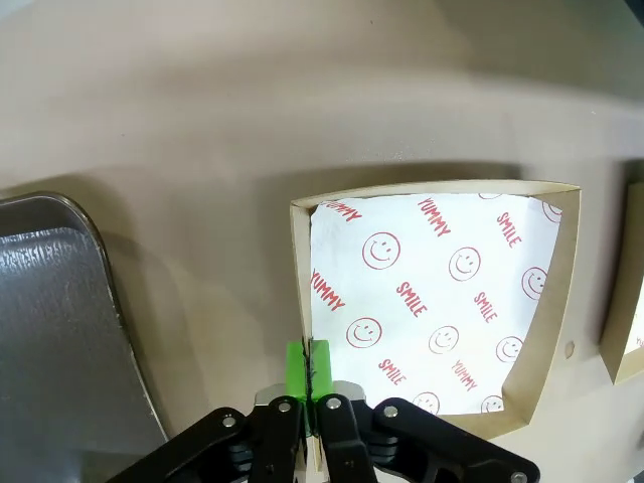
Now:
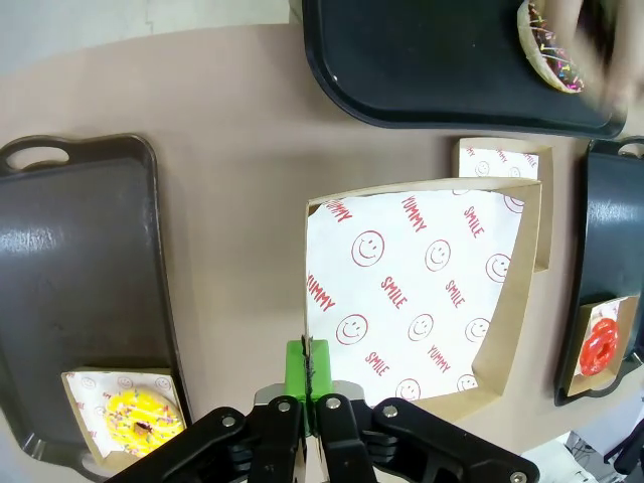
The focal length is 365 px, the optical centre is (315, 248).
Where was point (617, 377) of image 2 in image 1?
out of view
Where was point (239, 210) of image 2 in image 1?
[294, 321]
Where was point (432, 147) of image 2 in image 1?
[609, 188]
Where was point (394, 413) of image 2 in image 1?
on the gripper
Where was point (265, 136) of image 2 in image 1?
[343, 173]
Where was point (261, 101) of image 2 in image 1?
[331, 94]
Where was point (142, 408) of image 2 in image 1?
out of view
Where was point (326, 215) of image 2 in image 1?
moved
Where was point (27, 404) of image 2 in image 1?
out of view
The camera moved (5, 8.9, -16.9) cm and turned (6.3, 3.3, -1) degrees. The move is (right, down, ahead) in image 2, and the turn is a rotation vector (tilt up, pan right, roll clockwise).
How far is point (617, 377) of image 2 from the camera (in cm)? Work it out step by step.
Same point in image 1: out of view, so can't triangulate
Depth ≈ 45.8 cm
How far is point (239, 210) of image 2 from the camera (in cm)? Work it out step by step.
Same point in image 1: (294, 321)
Lens distortion: small
Without the rotation = (294, 321) rotated by (-6.3, -3.3, 1) degrees = (270, 364)
Parallax in y = 364 - 210 = 154 px
Pixels from centre = 364 - 248 = 116 px
Depth = (focal length × move down - pixels from centre × move ahead) / parallax = (365 × 8.9 - 116 × (-16.9)) / 154 = (3248.5 - (-1960.4)) / 154 = 5208.9 / 154 = 33.8 cm
